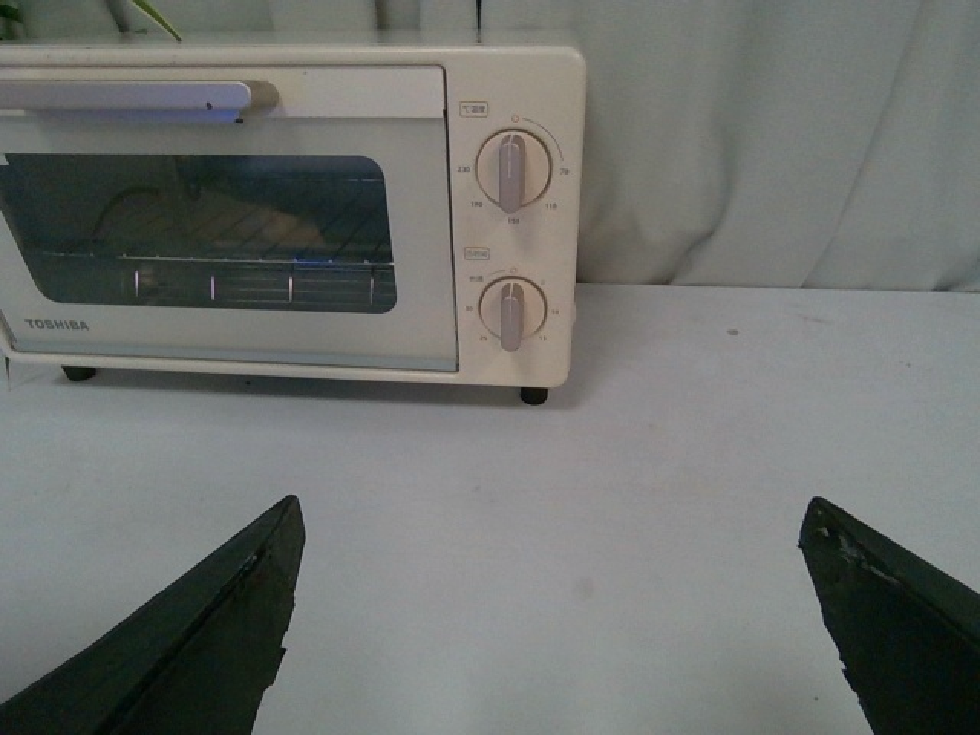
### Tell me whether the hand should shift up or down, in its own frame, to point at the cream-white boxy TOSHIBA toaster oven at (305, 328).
down

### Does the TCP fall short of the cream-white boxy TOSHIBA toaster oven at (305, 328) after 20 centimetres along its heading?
yes

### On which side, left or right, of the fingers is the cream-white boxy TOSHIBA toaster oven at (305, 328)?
left

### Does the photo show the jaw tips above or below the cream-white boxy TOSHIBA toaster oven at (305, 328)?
below

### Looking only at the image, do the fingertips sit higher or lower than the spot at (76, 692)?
higher

